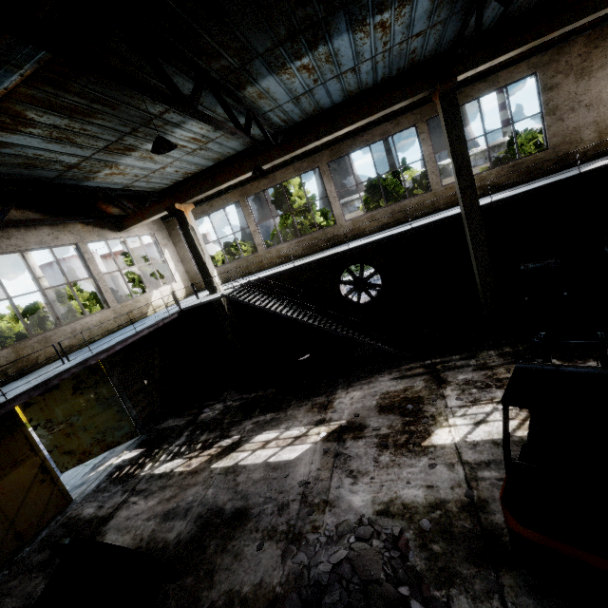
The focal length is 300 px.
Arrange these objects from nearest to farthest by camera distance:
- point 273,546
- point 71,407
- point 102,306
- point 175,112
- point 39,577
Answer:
point 273,546 → point 39,577 → point 175,112 → point 71,407 → point 102,306

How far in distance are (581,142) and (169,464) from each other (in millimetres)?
17763

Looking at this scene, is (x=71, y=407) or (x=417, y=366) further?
(x=71, y=407)

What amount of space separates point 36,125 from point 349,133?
1010cm

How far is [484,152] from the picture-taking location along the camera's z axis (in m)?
47.7

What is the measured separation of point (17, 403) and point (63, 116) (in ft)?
22.0

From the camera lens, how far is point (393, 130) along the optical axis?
1212 cm

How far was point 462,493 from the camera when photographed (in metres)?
5.40

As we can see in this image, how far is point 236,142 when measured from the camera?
1266 cm

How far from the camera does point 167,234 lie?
52.1ft

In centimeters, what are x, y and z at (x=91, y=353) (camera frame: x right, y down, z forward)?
(-587, 138, 840)

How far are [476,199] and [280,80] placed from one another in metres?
7.00

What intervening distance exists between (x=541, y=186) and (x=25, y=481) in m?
17.4

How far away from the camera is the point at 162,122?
29.9ft

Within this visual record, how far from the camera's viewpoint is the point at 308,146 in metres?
10.4

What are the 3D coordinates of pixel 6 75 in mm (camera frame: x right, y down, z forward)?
(-5545, -4254, 5660)

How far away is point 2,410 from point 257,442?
5.83m

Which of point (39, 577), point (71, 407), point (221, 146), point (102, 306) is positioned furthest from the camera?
point (102, 306)

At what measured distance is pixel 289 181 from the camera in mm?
29344

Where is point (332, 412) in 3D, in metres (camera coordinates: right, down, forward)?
(0.85, 3.21, 8.97)

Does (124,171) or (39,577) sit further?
(124,171)

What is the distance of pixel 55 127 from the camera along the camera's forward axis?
7.64 metres

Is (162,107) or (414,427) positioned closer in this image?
(414,427)
